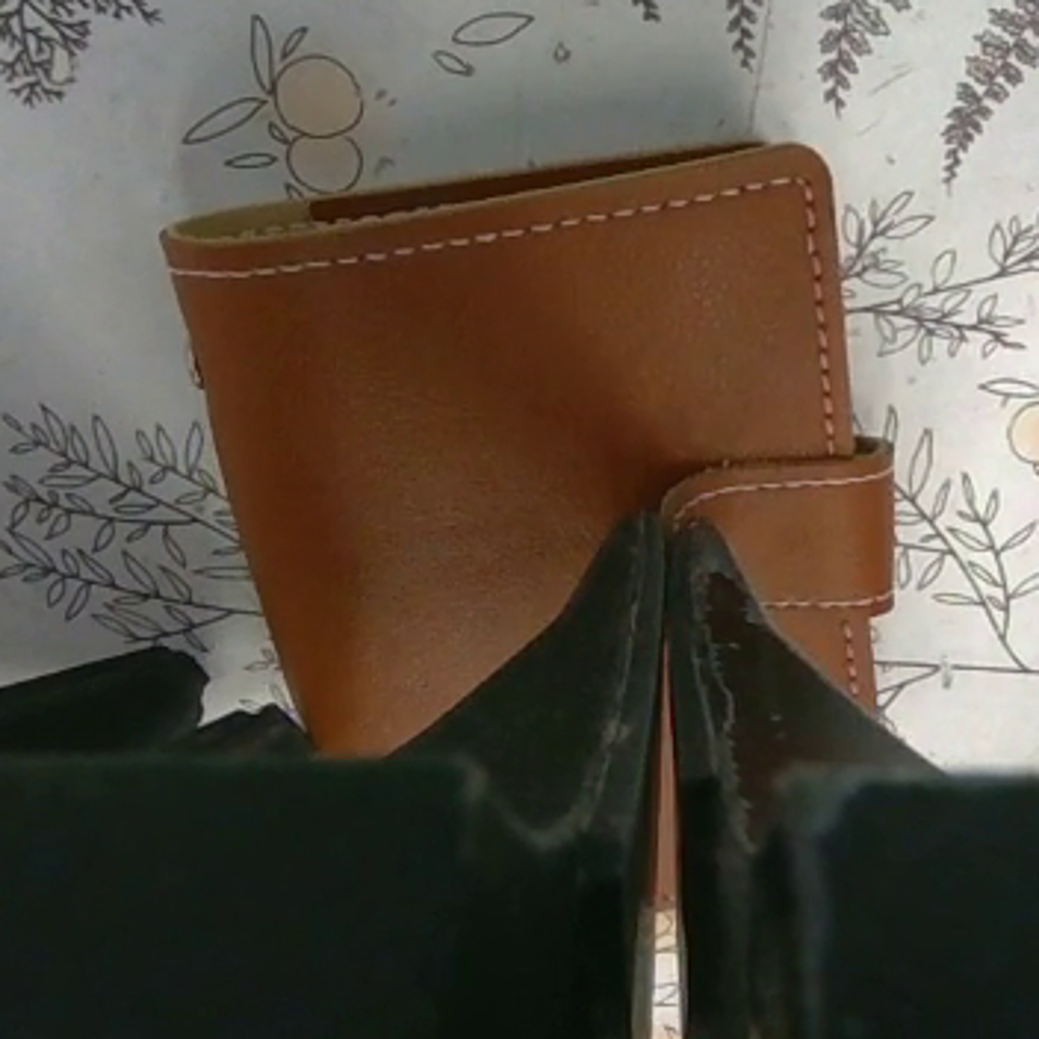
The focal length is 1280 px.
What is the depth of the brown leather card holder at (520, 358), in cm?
15.3
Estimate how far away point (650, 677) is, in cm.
9.9
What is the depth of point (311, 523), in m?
0.152
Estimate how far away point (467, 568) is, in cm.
15.7
